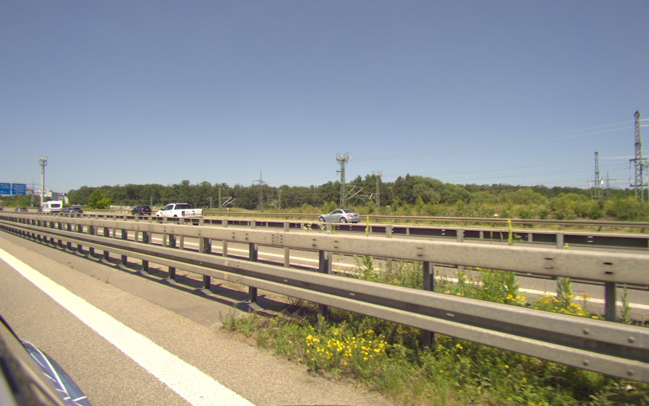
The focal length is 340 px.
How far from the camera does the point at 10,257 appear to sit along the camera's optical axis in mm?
10227

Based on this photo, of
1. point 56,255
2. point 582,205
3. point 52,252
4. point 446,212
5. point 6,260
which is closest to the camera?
point 6,260

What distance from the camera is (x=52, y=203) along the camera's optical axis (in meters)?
66.6

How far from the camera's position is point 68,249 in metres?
12.0

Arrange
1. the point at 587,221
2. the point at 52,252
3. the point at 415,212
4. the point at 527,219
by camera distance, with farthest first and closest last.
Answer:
the point at 415,212 → the point at 527,219 → the point at 587,221 → the point at 52,252

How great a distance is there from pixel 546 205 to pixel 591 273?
1200 inches

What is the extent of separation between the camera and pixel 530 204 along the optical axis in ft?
92.4

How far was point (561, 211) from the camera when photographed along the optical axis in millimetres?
25331

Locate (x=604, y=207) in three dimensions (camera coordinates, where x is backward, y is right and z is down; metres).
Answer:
(-24.67, 20.84, 0.38)

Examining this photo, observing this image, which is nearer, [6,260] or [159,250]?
[6,260]

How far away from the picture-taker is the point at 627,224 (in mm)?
19665

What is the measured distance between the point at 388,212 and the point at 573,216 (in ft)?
54.2

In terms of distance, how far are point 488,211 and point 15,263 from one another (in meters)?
30.2

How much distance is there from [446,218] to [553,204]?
853 centimetres

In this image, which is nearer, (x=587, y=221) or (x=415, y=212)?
(x=587, y=221)

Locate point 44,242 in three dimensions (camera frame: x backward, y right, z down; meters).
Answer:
(-14.75, -12.04, 1.73)

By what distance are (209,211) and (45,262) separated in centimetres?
1610

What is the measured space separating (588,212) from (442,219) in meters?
9.97

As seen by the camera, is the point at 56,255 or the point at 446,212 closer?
the point at 56,255

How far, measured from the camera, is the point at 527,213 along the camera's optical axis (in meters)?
26.0

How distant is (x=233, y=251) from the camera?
1186 cm

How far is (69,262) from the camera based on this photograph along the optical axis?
9.23 m

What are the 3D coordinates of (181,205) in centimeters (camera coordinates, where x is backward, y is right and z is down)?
(-2645, -1080, 27)
